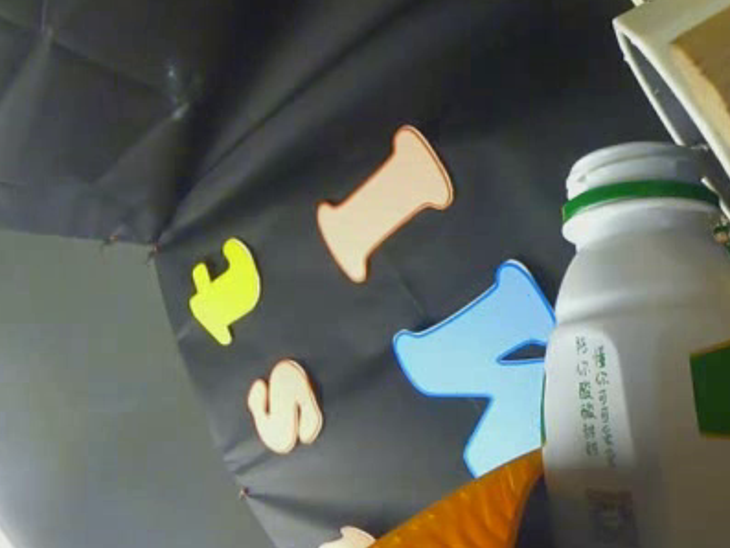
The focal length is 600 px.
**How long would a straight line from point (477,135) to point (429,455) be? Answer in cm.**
57.6 cm

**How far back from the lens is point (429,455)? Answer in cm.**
94.5 cm

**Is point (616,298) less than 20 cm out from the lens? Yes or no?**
Yes

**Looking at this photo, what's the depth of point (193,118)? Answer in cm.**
109.6 cm

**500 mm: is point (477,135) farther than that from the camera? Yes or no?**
Yes

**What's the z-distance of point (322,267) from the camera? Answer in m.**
1.070 m

